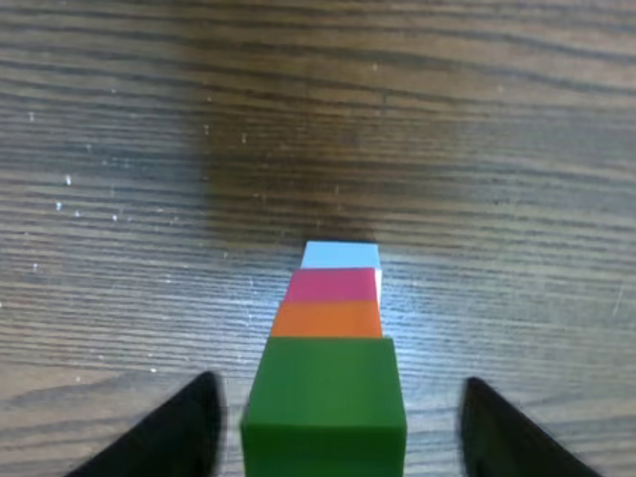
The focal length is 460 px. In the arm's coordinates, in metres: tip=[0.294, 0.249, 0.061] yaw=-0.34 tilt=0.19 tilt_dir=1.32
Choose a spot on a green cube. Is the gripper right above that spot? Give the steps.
Green cube: pixel (322, 428)
Spot straight below the gripper: (339, 400)
Offset right in the image ≈ -0.002 m
Offset up in the image ≈ 0.013 m, after correcting for the viewing angle (in raw pixels, the point is below the landing spot)
Image right, in the arm's axes = (cos(yaw), sin(yaw)) = (cos(-0.34), sin(-0.34)) = (0.943, -0.333)
Image up, in the arm's axes = (-sin(yaw), cos(yaw)) = (0.333, 0.943)
Move = offset right · image right + offset up · image up = -0.002 · (0.943, -0.333) + 0.013 · (0.333, 0.943) = (0.002, 0.013) m
Goal = tip + move = (0.294, 0.249) + (0.002, 0.013) = (0.296, 0.262) m
Length of the move = √(0.002² + 0.013²) = 0.013 m
Lined up (within 0.02 m)? 0.013 < 0.02, so yes
